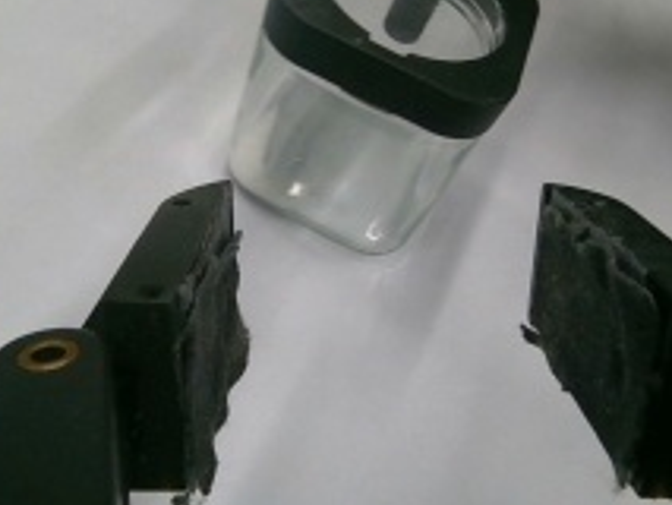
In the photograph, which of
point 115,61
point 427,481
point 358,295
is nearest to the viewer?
point 427,481

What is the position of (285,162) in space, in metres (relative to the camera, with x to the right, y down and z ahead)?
(-0.016, -0.029, 0.219)

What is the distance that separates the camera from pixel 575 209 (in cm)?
9.8

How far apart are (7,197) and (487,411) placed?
0.17 m

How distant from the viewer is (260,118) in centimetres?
21.6

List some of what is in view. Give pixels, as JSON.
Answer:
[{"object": "clear jar", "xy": [367, 71]}]

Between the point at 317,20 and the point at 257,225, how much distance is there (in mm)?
82

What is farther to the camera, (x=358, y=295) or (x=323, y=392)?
(x=358, y=295)

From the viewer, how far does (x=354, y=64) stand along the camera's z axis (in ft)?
0.59

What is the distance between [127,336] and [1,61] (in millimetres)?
209

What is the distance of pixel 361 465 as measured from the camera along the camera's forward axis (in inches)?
7.94

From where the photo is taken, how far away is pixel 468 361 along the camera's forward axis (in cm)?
23.2

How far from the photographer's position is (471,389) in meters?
0.23

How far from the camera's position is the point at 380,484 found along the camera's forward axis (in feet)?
0.66

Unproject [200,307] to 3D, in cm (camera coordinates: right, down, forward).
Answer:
(-1.6, 0.7, 8.3)

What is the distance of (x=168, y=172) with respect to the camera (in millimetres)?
237

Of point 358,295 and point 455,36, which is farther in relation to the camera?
point 358,295

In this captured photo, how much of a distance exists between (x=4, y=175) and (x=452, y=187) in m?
0.16
